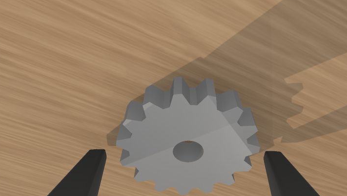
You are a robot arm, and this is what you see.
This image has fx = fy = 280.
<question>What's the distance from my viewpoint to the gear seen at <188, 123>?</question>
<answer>Measured from the camera, the gear seen at <188, 123> is 11.0 centimetres away.</answer>
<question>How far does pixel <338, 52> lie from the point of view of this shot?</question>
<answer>The estimated depth of pixel <338, 52> from the camera is 10.4 centimetres.</answer>
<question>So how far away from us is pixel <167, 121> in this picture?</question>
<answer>The picture puts pixel <167, 121> at a depth of 11.0 centimetres.</answer>
